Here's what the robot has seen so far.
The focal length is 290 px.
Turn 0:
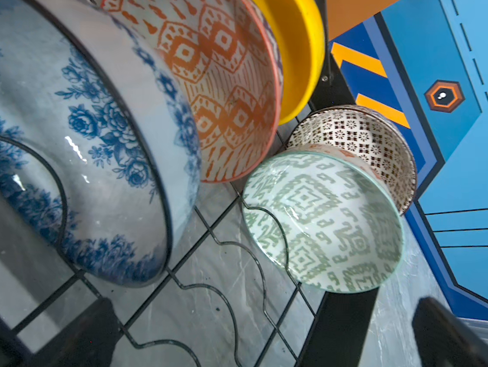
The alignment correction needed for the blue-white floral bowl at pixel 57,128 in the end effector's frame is 11.1 centimeters to the left and 2.5 centimeters up.
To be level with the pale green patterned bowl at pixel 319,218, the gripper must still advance 14.5 centimeters.
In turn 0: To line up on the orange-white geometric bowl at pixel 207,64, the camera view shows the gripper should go up.
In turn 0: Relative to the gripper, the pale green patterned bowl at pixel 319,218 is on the right.
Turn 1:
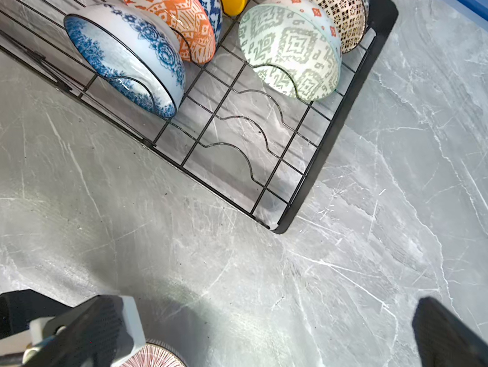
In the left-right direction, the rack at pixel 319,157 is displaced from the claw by 5.7 centimeters to the right.
